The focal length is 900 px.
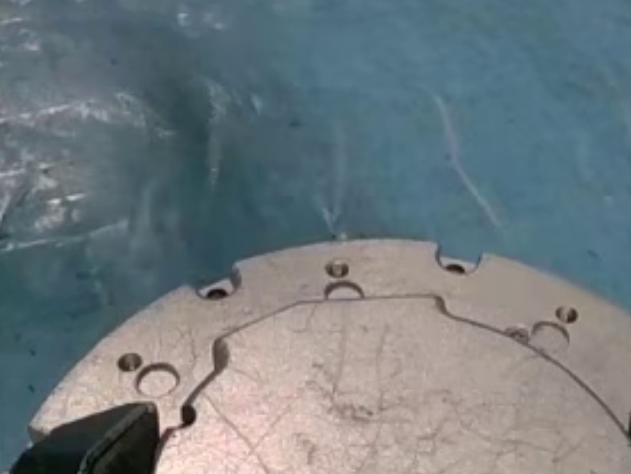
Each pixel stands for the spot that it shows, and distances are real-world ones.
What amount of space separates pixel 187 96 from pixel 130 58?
2.1 cm

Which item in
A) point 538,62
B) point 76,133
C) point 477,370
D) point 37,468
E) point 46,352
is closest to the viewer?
point 37,468

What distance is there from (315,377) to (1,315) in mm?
86

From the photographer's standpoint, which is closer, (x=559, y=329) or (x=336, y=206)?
(x=559, y=329)

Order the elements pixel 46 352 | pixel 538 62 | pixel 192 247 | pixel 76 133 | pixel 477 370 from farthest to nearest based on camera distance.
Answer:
pixel 538 62, pixel 76 133, pixel 192 247, pixel 46 352, pixel 477 370

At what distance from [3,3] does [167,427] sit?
17.1 cm

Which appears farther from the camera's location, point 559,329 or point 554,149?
point 554,149

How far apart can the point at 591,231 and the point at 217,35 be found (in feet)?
0.342

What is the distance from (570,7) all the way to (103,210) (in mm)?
142

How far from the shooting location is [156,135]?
0.665 ft

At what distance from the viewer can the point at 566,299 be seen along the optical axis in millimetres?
120

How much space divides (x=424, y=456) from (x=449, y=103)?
0.452 feet

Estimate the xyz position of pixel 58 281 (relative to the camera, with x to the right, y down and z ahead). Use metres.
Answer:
(-0.049, 0.009, 0.171)

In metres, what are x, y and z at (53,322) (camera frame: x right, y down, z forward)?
(-0.048, 0.016, 0.164)

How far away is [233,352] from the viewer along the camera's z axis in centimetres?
10.4

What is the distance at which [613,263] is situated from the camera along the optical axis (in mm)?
185

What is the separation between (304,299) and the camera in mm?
119

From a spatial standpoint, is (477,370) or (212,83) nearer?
(477,370)

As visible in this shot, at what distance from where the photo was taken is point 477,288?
0.402ft

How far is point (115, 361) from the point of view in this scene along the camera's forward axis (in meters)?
0.110

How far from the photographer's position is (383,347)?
0.105 metres

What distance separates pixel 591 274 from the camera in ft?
0.597

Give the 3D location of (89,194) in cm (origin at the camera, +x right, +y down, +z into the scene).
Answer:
(-4.7, -0.8, 18.8)
